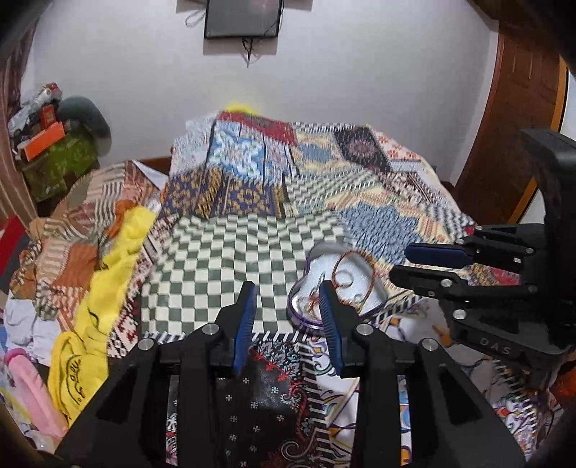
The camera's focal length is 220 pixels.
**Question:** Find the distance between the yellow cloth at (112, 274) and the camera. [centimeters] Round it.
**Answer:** 25 cm

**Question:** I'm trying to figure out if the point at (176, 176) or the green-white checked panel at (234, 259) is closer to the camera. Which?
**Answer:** the green-white checked panel at (234, 259)

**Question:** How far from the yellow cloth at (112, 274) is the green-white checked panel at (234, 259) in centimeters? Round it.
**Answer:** 21 cm

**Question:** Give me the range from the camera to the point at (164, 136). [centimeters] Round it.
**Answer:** 115 cm

